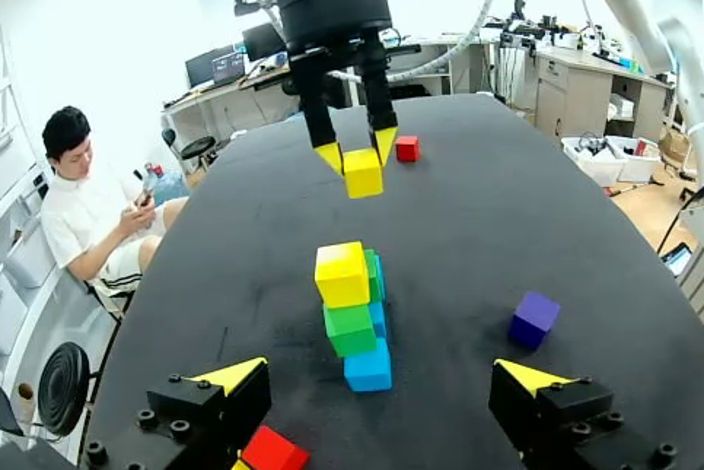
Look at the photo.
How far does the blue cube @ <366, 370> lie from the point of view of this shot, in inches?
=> Approx. 8.0 in.
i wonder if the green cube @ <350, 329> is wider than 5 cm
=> Nope.
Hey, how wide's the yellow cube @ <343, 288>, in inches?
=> Approx. 1.2 in.
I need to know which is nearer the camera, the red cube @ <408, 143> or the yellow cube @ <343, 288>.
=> The yellow cube.
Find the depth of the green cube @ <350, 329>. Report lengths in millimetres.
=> Approx. 194 mm.
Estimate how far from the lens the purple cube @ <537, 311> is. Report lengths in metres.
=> Approx. 0.215 m.
